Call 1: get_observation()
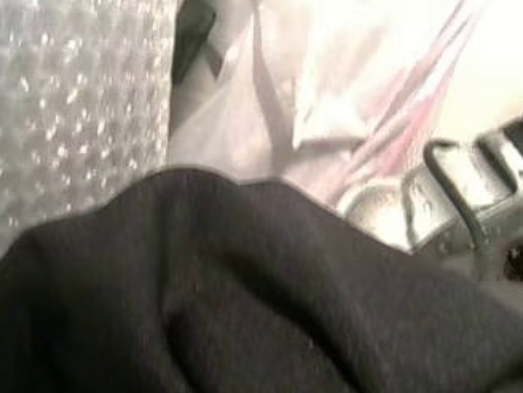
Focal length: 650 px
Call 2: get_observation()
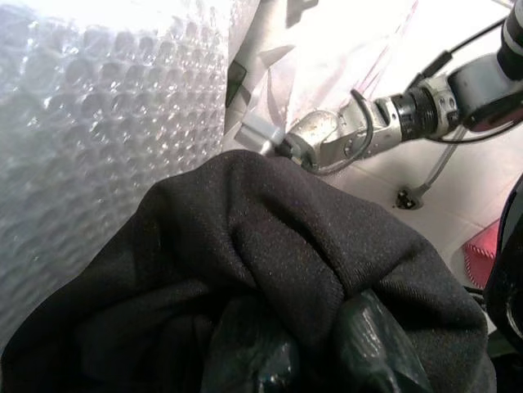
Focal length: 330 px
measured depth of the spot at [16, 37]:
7.7 centimetres
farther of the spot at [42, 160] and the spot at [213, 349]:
the spot at [42, 160]
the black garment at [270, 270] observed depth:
6.4 centimetres
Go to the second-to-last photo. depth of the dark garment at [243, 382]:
6.3 centimetres
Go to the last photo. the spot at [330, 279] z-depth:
6.3 centimetres
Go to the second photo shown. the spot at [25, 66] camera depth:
8.0 centimetres
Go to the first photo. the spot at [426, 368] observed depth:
6.7 centimetres
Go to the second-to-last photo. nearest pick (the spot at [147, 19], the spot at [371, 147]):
the spot at [147, 19]
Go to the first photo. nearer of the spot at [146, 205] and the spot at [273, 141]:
the spot at [146, 205]
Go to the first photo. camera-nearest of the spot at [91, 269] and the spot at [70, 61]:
the spot at [91, 269]
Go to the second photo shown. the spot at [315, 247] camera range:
6.8 centimetres
